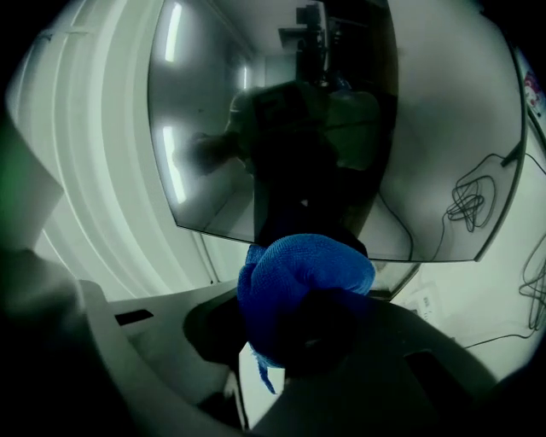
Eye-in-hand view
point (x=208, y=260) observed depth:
958 millimetres.
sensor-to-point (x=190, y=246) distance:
830 millimetres.
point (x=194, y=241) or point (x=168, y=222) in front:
Point (x=168, y=222).
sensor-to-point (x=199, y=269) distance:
937 millimetres.
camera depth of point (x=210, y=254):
922 millimetres.
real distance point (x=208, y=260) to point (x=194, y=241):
222 millimetres.
